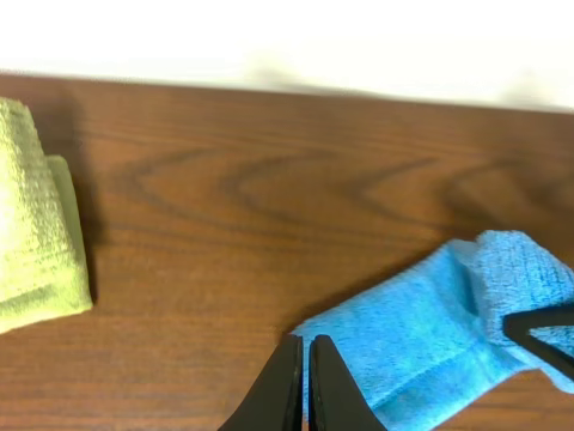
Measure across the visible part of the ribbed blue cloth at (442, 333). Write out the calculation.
Actual span: about 11.3 cm
Opposite edges: (425, 260), (460, 408)
Span in pixels = sqrt((460 - 425)^2 + (408 - 260)^2) = 152 px
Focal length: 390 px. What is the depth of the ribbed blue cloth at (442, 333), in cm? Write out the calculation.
Distance from the camera = focal length * actual span / span in pixels = 390 * 11.3 / 152 = 29.0 cm
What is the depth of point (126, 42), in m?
0.354
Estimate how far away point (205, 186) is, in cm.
33.7
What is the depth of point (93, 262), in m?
0.301
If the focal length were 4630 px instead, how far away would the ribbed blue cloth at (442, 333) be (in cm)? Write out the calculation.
Distance from the camera = focal length * actual span / span in pixels = 4630 * 11.3 / 152 = 344.2 cm
